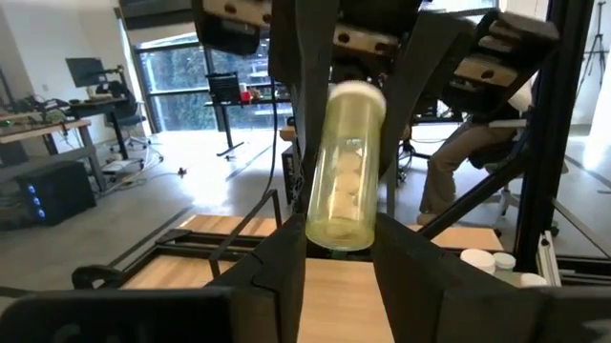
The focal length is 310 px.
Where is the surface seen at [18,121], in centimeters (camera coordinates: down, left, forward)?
(-50.5, 275.9, 291.4)

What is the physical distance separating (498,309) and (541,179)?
0.498 metres

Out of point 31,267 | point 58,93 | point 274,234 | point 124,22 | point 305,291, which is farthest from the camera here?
point 124,22

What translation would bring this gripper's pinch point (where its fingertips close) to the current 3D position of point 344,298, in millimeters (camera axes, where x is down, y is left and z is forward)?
(164, -42, 345)

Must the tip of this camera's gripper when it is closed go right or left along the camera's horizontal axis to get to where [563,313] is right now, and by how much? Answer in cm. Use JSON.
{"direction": "right", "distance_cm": 1.9}

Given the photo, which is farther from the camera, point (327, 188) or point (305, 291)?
point (305, 291)

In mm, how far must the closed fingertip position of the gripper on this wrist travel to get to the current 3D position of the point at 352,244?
10

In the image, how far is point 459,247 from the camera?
0.594 metres

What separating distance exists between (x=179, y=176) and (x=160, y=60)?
2.052m

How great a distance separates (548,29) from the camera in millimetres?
153

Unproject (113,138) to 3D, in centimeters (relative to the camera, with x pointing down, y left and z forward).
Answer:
(-47.1, 256.1, 402.1)

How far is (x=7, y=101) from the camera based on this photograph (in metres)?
3.200

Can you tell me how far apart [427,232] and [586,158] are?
377.6cm

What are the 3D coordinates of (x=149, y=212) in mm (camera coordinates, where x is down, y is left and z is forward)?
(360, 1489, 2878)

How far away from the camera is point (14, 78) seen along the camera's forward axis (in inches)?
127.74

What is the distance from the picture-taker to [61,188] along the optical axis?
282.1cm

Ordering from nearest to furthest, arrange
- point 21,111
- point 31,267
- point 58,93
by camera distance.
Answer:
point 31,267, point 21,111, point 58,93

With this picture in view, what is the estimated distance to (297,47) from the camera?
0.506 ft

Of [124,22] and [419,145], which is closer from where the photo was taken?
[419,145]

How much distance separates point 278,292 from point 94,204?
3.769 m

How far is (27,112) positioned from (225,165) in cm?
205.3

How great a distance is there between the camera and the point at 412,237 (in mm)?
83

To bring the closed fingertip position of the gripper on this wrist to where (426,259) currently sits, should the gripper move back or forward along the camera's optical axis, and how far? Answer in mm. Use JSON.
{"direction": "back", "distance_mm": 40}

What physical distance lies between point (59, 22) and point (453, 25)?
4943 millimetres

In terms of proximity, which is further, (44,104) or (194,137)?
(194,137)

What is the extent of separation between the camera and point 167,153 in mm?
4565

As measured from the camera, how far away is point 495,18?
151 millimetres
